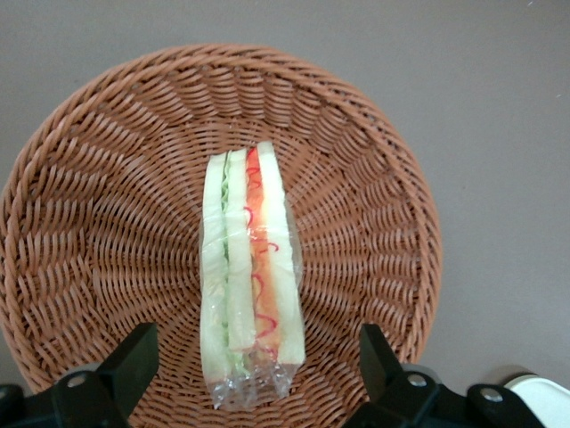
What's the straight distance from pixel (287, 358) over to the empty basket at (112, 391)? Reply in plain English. I don't see the empty basket anywhere in the frame.
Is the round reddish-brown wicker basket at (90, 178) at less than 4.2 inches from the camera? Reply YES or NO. NO
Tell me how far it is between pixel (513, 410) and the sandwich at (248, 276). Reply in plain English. The distance of pixel (513, 410) from the sandwich at (248, 276) is about 4.5 inches.
